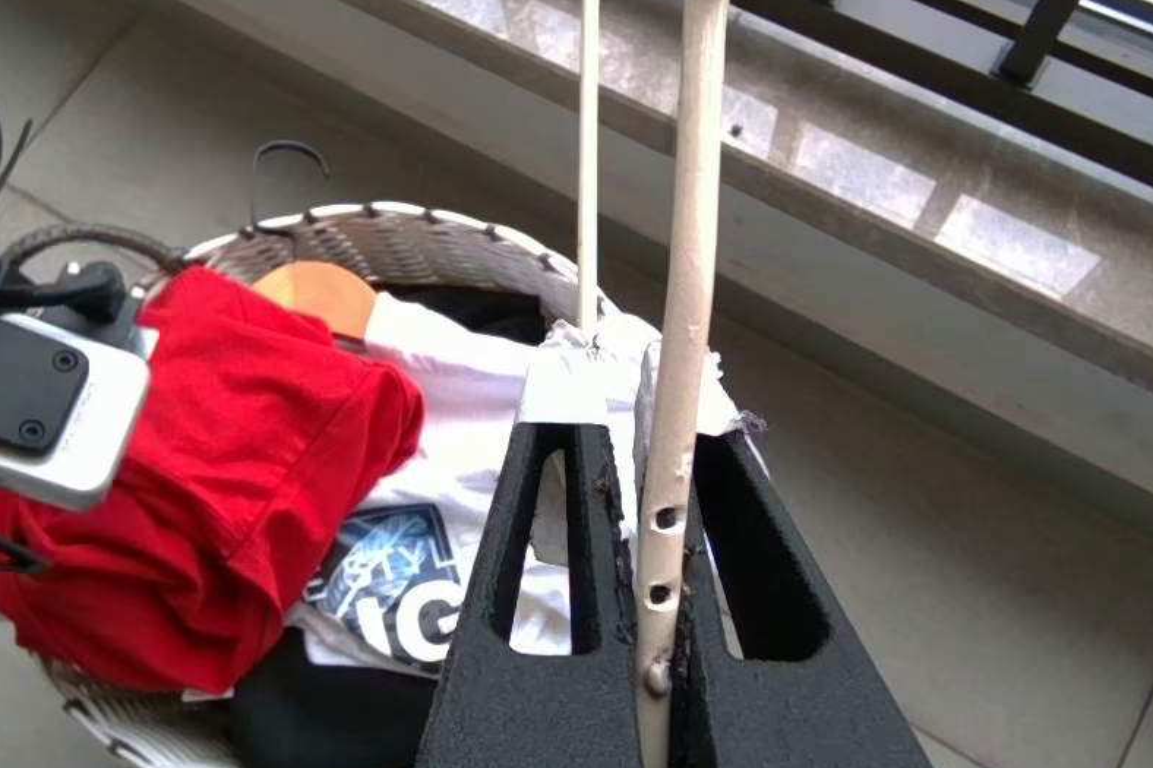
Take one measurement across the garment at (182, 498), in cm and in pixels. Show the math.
True size: about 21.3 cm
Edge pixels: (19, 642), (348, 354)
Apparent size = sqrt((348 - 19)^2 + (642 - 354)^2) = 437 px
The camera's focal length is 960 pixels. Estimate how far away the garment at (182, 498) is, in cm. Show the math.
Distance = focal length * true size / apparent size = 960 * 21.3 / 437 = 46.8 cm
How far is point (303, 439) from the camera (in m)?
0.465
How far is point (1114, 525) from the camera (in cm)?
77.0
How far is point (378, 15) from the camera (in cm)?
72.6
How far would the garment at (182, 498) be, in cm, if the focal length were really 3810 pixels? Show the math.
Distance = focal length * true size / apparent size = 3810 * 21.3 / 437 = 185.7 cm
